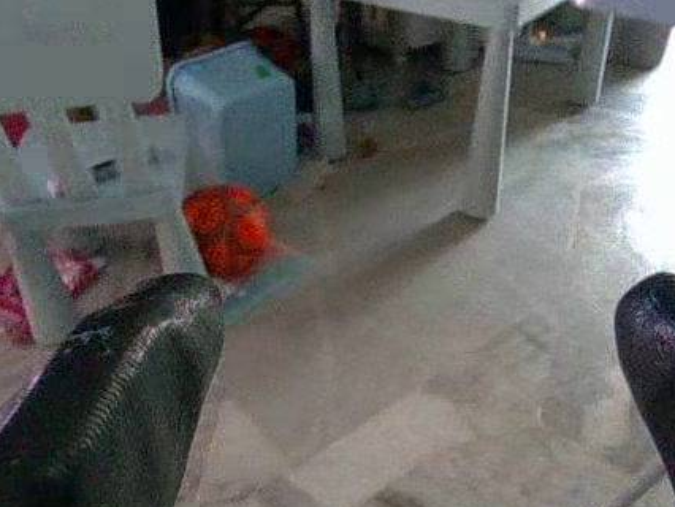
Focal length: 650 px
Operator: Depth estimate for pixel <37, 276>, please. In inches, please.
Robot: Roughly 42.7 in
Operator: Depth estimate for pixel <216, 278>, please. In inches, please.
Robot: Roughly 48.5 in
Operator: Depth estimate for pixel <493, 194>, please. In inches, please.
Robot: Roughly 53.7 in
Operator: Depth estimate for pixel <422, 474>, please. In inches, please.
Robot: Roughly 36.1 in
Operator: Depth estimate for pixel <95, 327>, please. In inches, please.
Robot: Roughly 3.2 in
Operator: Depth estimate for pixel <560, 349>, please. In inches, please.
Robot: Roughly 42.8 in
